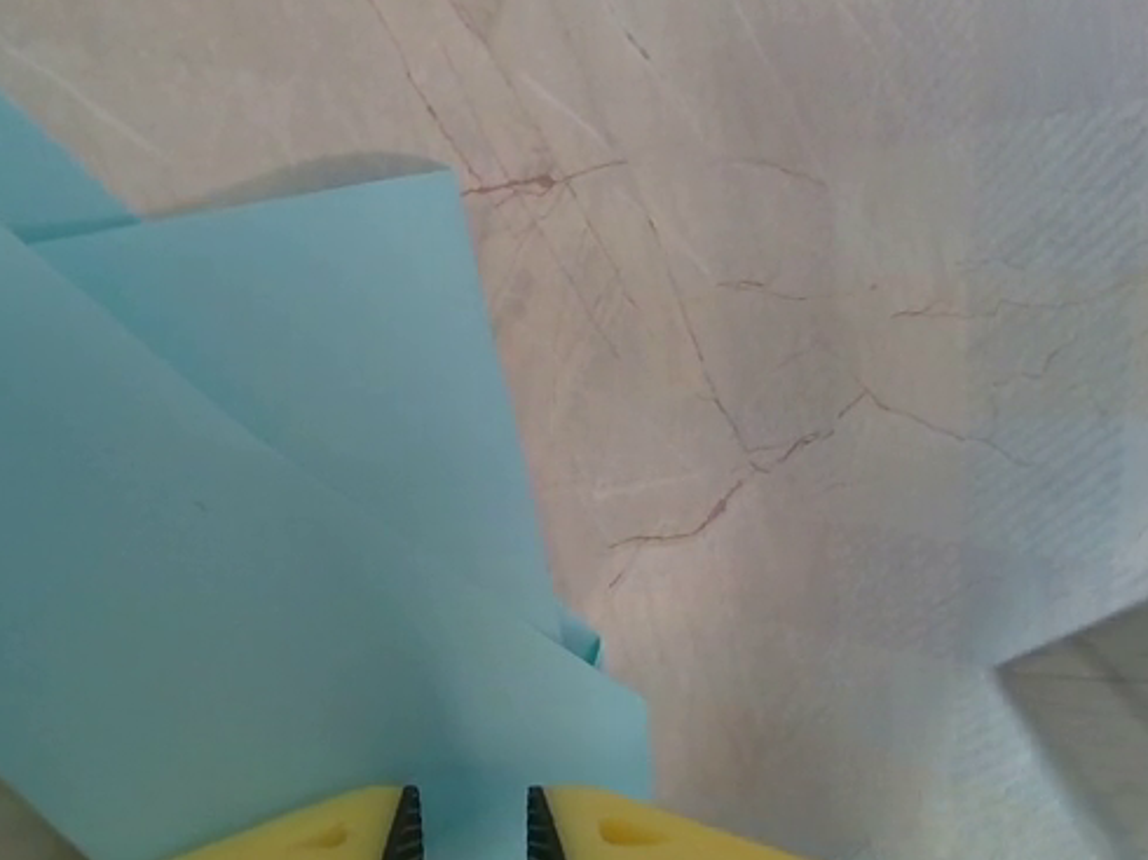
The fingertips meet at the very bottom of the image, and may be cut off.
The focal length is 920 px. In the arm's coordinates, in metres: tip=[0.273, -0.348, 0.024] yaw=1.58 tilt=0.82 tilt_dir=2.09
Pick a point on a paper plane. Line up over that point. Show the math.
Paper plane: at (148, 551)
Spot straight below the gripper: (433, 812)
Offset right in the picture ≈ -0.031 m
Offset up in the picture ≈ 0.031 m
Picture right, in the arm's axes = (cos(yaw), sin(yaw)) = (cos(1.58), sin(1.58)) = (-0.009, 1.000)
Picture up, in the arm's axes = (-sin(yaw), cos(yaw)) = (-1.000, -0.009)
Move = offset right · picture right + offset up · picture up = -0.031 · (-0.009, 1.000) + 0.031 · (-1.000, -0.009) = (-0.031, -0.031) m
New position = tip + move = (0.273, -0.348) + (-0.031, -0.031) = (0.242, -0.379) m
Length of the move = √((-0.031)² + (-0.031)²) = 0.044 m
Lined up already (within 0.02 m)? 0.044 ≥ 0.02, so no
